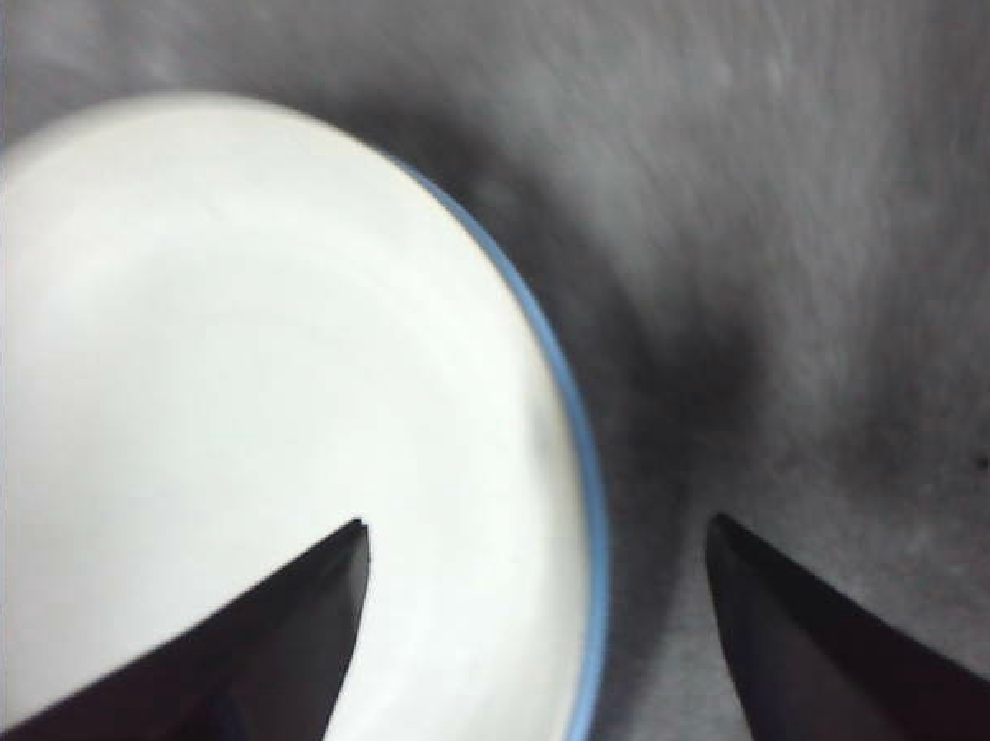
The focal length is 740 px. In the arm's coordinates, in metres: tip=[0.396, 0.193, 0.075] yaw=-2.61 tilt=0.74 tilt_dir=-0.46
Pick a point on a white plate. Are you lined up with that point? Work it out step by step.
White plate: at (242, 382)
Going straight down, the gripper lands at: (577, 541)
Offset right in the image ≈ -0.100 m
Offset up in the image ≈ 0.039 m
Image right, in the arm's axes = (cos(yaw), sin(yaw)) = (cos(-2.61), sin(-2.61)) = (-0.862, -0.507)
Image up, in the arm's axes = (-sin(yaw), cos(yaw)) = (0.507, -0.862)
Move = offset right × image right + offset up × image up = -0.100 × (-0.862, -0.507) + 0.039 × (0.507, -0.862) = (0.106, 0.017) m
Target = tip + move = (0.396, 0.193) + (0.106, 0.017) = (0.502, 0.210) m
Distance to move = √(0.106² + 0.017²) = 0.107 m
Lined up (within 0.02 m)? 0.107 ≥ 0.02, so no
